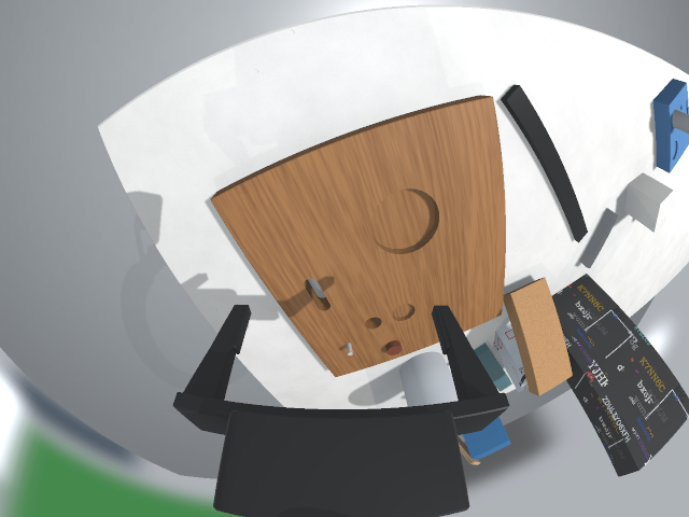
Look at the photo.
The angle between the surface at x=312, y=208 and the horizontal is 0 degrees.
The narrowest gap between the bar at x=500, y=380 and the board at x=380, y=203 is 0.07 metres.
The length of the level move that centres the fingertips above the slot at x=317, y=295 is 0.05 metres.
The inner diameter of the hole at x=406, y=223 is 0.05 metres.
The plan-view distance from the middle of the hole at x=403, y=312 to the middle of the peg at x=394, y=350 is 0.04 metres.
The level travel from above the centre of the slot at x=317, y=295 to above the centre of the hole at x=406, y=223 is 0.08 metres.
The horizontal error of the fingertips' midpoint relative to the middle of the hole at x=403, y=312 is 0.09 metres.
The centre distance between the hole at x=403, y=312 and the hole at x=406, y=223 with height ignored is 0.08 metres.
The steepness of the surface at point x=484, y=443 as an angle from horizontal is 89 degrees.
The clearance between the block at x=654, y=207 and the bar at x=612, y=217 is 0.04 metres.
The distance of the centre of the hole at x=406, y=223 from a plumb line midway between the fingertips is 0.05 metres.
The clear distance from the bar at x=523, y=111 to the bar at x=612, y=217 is 0.03 metres.
